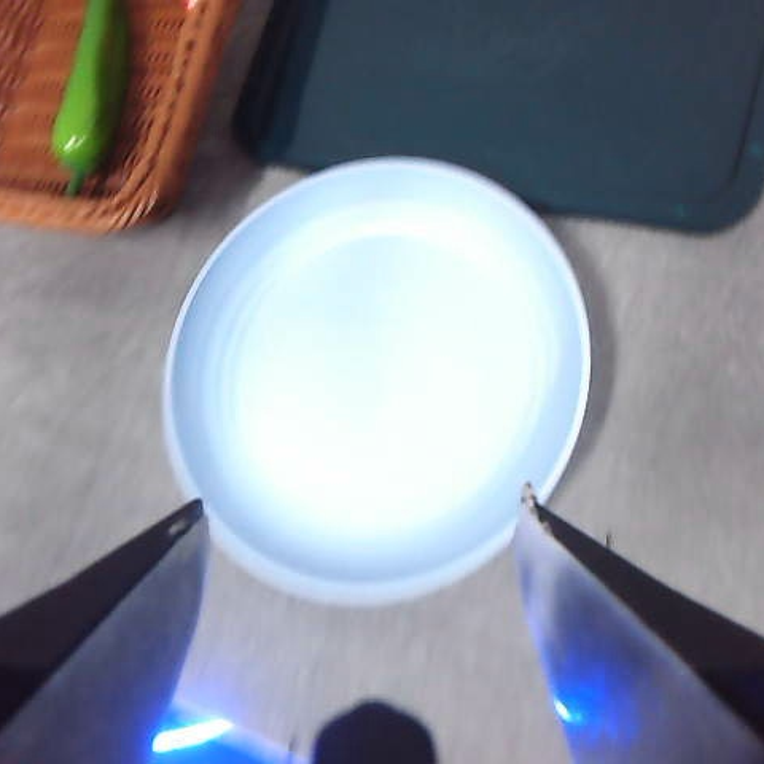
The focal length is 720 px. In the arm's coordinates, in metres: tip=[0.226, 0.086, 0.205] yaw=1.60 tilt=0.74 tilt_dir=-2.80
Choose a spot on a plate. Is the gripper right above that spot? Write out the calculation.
Plate: at (379, 354)
Spot straight below the gripper: (474, 574)
Gap right in the picture ≈ -0.041 m
Gap up in the picture ≈ 0.102 m
Picture right, in the arm's axes = (cos(yaw), sin(yaw)) = (cos(1.60), sin(1.60)) = (-0.029, 1.000)
Picture up, in the arm's axes = (-sin(yaw), cos(yaw)) = (-1.000, -0.029)
Move = gap right * picture right + gap up * picture up = -0.041 * (-0.029, 1.000) + 0.102 * (-1.000, -0.029) = (-0.101, -0.044) m
New position = tip + move = (0.226, 0.086) + (-0.101, -0.044) = (0.125, 0.042) m
Length of the move = sqrt((-0.101)^2 + (-0.044)^2) = 0.110 m
Lined up (within 0.02 m)? 0.110 >= 0.02, so no
